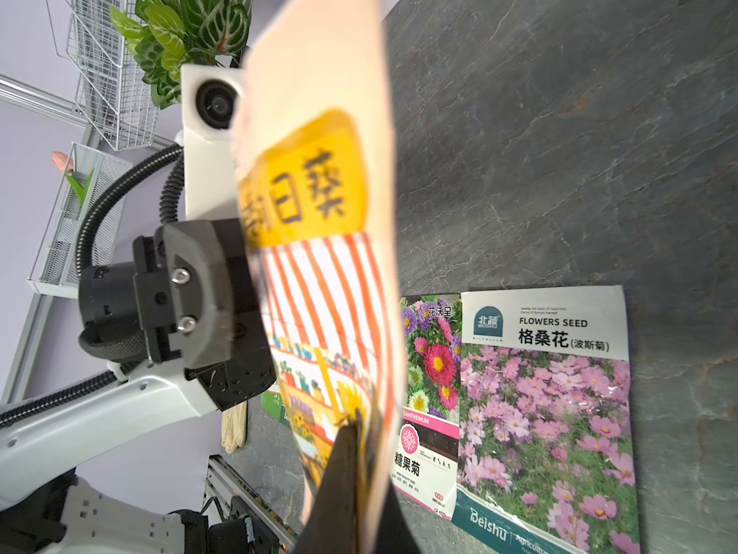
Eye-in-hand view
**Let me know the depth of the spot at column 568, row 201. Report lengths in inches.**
Roughly 9.3 in.

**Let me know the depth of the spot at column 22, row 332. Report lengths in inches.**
Roughly 22.0 in.

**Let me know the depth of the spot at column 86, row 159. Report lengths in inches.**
Roughly 24.1 in.

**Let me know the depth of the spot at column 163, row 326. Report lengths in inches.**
Roughly 5.7 in.

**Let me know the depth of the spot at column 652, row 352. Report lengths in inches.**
Roughly 7.5 in.

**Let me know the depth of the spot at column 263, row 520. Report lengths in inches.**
Roughly 19.2 in.

